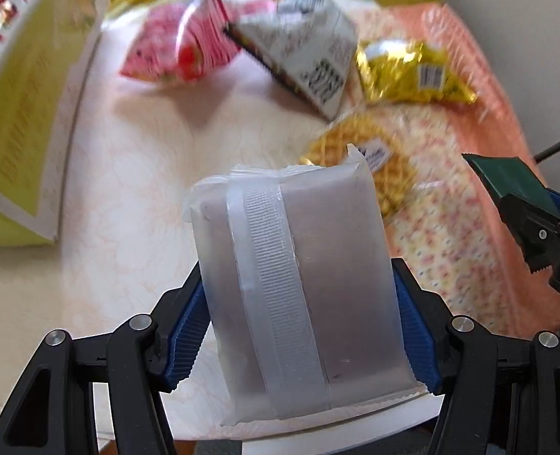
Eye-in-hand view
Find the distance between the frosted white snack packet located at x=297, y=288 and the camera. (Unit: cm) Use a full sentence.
From the viewpoint of this photo, the frosted white snack packet located at x=297, y=288 is 10.0cm away.
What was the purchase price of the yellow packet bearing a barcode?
The photo cannot show this.
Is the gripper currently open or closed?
The gripper's jaws are apart, on either side of a wrapped packet.
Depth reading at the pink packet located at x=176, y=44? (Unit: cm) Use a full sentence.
The pink packet located at x=176, y=44 is at a depth of 18.3cm.
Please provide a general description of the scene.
Several packets lie on a pale surface, part of which has a peach-coloured floral pattern. A frosted, translucent wrapper with a seam running along it is in the foreground, with pink, silvery and golden packets behind it. Black mechanical parts with blue pads are visible near the lower edge, and a yellow-green object stands at the left.
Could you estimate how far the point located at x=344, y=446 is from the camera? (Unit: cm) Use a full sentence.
The scene depth at the point located at x=344, y=446 is 18.8cm.
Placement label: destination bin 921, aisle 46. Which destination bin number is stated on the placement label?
The stated destination bin number is 921.
